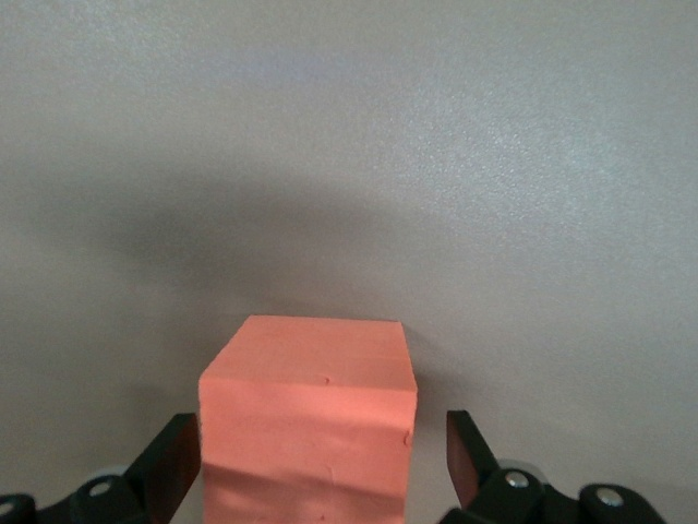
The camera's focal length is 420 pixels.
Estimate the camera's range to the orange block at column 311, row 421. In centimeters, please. 11.6
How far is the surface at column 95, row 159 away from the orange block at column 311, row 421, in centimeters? 13.2
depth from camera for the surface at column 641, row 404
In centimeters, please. 17.5
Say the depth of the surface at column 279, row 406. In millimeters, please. 115
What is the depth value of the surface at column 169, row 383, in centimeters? 18.0
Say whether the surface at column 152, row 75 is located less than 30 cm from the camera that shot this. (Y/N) Y
